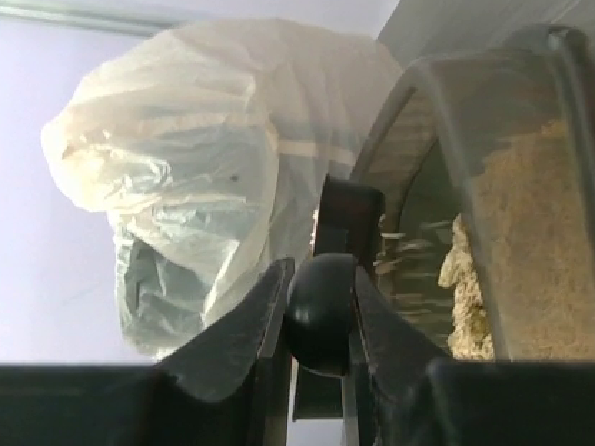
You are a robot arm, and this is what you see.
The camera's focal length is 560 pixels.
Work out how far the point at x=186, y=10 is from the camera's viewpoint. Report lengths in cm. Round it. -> 89cm.
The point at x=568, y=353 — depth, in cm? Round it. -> 18cm.
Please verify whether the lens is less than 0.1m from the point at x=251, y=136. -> No.
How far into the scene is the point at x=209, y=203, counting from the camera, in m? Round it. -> 0.34m.
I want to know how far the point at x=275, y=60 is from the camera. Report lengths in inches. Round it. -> 15in.
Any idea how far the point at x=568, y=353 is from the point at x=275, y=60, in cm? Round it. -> 27cm.
